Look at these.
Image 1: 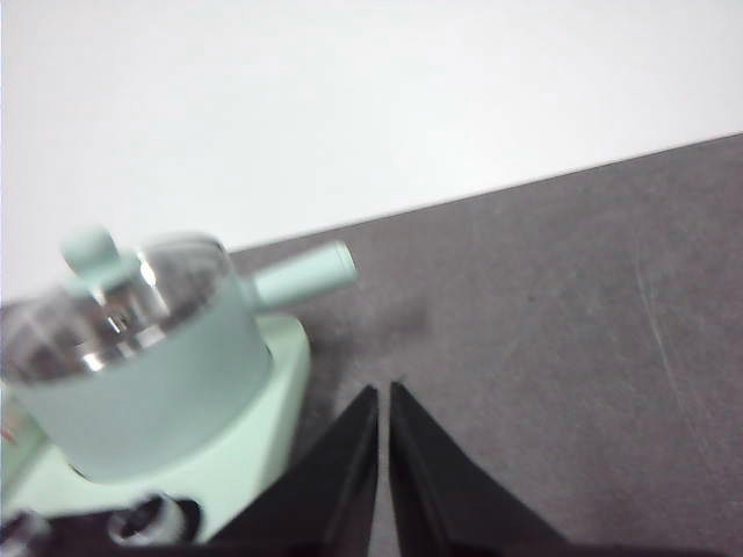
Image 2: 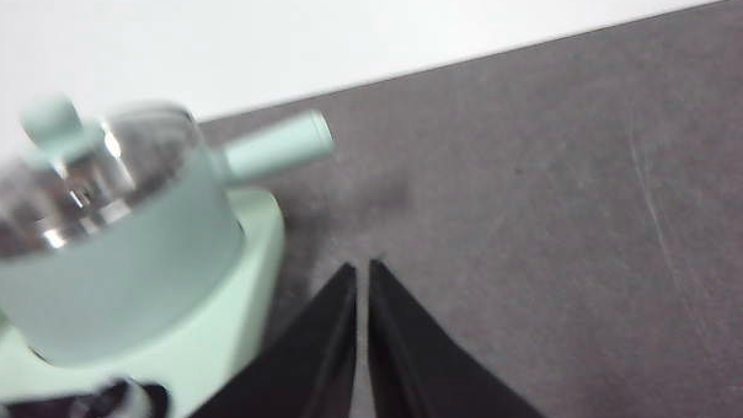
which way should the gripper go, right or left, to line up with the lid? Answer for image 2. left
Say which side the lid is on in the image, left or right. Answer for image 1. left
